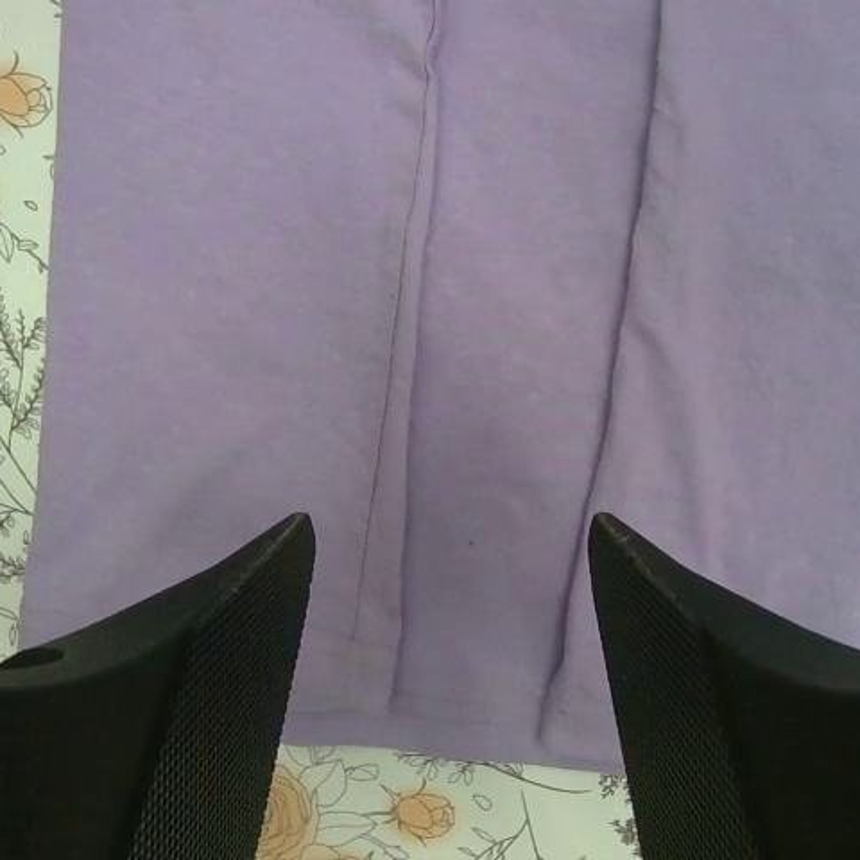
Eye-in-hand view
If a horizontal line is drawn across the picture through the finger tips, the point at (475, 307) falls above it.
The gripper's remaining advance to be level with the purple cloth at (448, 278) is 9.3 centimeters.
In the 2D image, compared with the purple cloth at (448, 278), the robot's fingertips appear lower.
